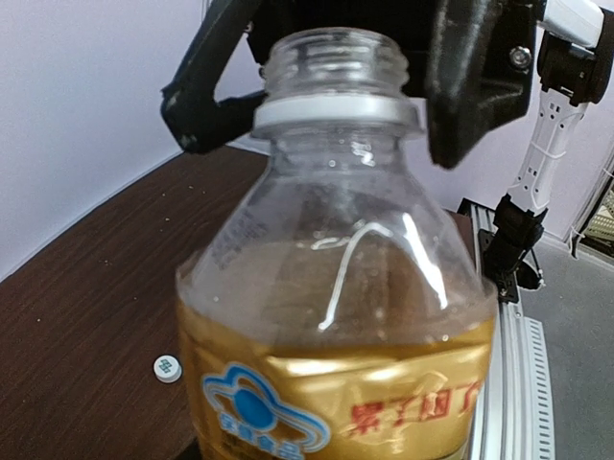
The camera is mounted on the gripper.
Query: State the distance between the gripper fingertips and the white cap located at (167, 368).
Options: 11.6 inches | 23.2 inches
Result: 11.6 inches
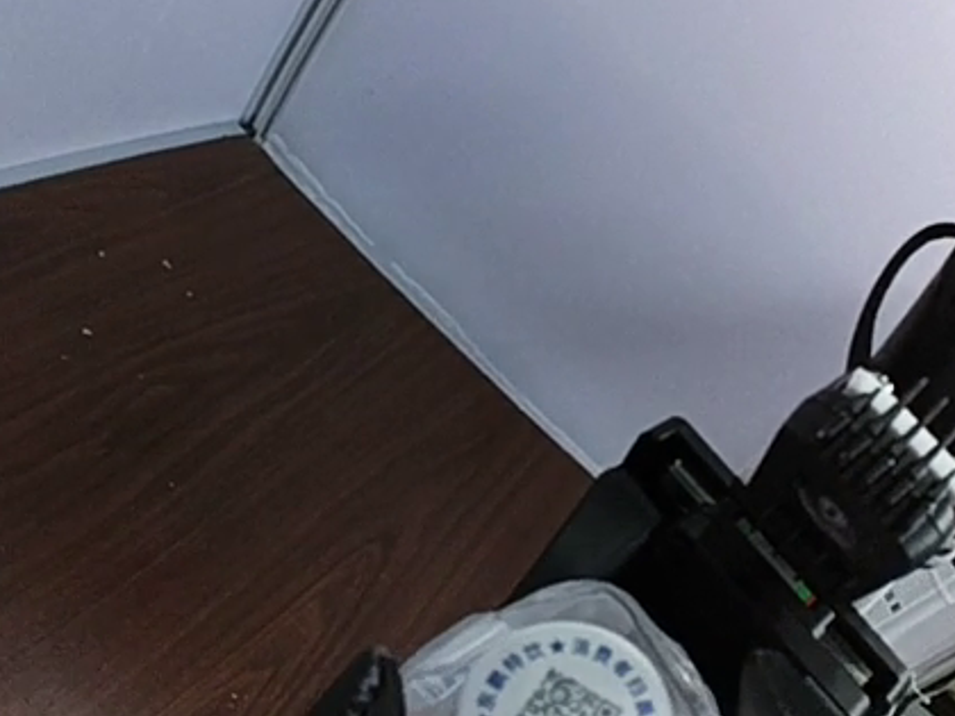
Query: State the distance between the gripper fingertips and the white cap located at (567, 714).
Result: 0.2 inches.
